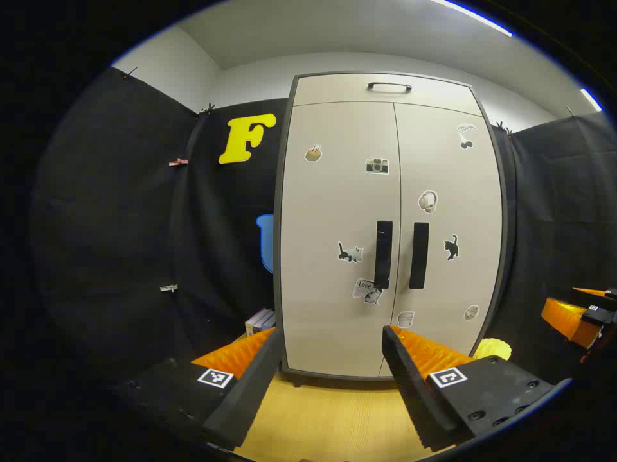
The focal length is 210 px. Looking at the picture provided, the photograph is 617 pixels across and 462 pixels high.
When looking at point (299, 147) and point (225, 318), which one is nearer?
point (299, 147)

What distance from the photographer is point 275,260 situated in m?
0.458

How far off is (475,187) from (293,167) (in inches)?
16.09

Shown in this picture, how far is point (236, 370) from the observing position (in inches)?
3.24

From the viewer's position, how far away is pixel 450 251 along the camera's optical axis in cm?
34.8

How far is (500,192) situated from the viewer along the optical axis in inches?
11.81

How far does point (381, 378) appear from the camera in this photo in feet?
1.319

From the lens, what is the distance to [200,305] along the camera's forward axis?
0.950m

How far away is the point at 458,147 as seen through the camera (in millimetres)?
336

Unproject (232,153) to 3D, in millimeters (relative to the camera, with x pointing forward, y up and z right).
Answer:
(921, 437, -389)

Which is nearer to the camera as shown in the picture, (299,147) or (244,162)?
(299,147)

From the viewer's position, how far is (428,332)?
14.18 inches

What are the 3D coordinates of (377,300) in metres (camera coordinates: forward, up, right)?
(0.396, -0.170, 0.144)

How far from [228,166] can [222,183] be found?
0.338ft

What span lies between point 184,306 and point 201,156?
3.013ft

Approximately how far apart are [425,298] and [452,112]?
0.518 meters

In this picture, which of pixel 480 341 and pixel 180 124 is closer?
pixel 480 341

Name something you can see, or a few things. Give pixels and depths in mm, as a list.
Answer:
- black vertical handle (383, 253): 357 mm
- tall beige shoe cabinet (339, 308): 421 mm
- matching handle (418, 255): 341 mm
